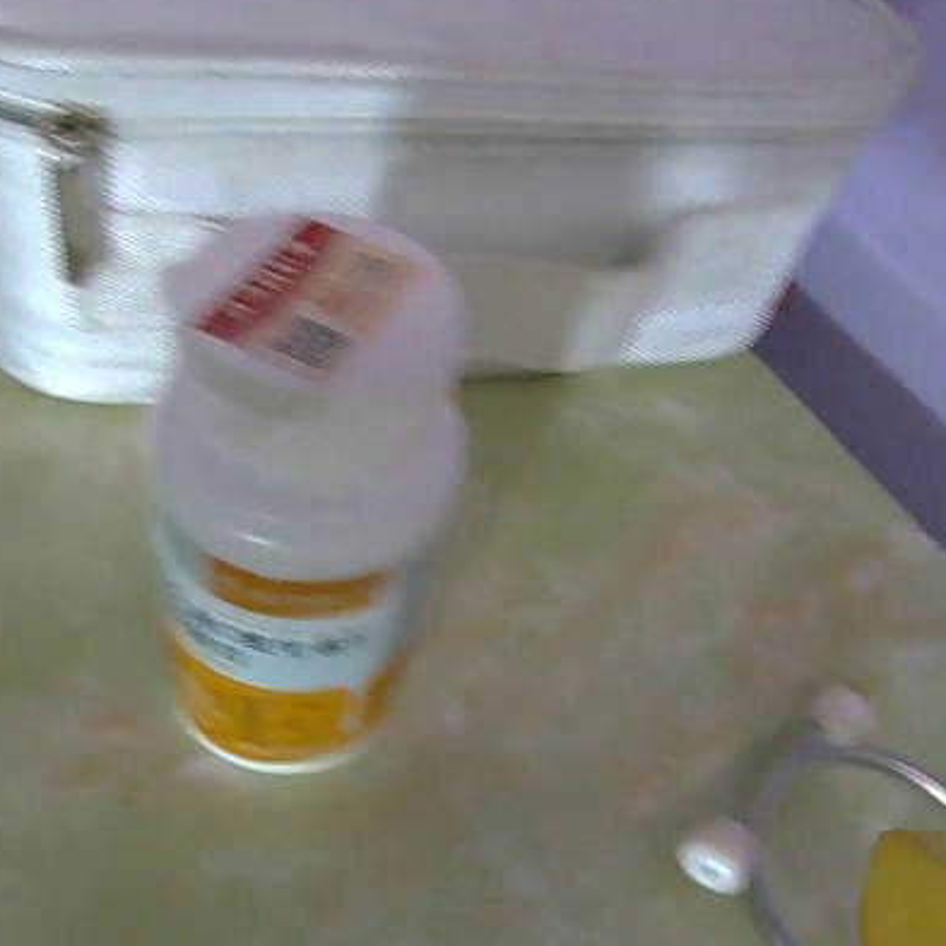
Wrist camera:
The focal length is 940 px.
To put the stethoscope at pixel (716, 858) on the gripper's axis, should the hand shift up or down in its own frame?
down
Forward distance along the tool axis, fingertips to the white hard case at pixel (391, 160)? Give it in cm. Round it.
15 cm
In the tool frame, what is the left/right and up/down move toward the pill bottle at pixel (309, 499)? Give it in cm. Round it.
1 cm left, 2 cm up
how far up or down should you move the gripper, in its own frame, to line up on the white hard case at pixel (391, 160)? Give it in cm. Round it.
6 cm up
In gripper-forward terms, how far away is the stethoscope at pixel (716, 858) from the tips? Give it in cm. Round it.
7 cm
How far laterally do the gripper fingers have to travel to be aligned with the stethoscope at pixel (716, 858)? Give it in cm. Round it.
7 cm right
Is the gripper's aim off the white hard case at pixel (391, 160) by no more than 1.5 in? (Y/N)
N
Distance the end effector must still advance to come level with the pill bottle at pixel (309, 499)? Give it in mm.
51 mm
